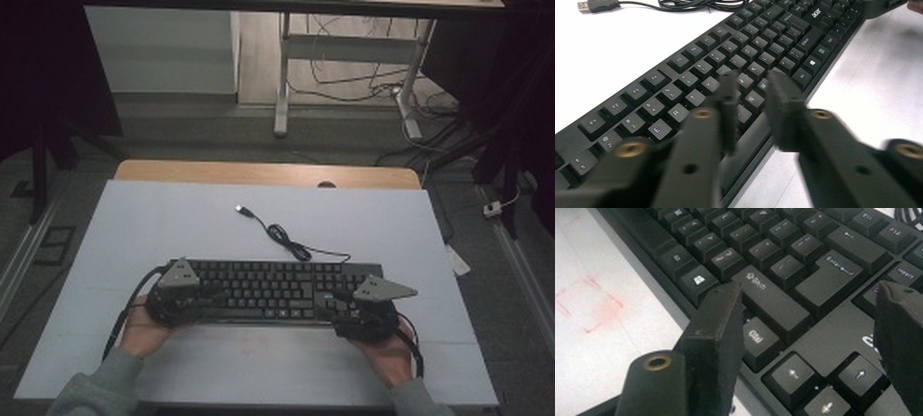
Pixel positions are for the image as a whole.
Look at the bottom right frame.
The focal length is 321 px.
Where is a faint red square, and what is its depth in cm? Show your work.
Pixel: (586, 304)
Edge pixels: (572, 323), (602, 288)
Size in the image = √((602 - 572)² + (323 - 288)²) = 46 px
Actual size ≈ 2.6 cm
Distance = focal length × actual size / size in the image = 321 × 2.6 / 46 = 18.1 cm
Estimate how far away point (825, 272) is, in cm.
16.3
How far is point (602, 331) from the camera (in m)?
0.174
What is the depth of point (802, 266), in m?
0.167
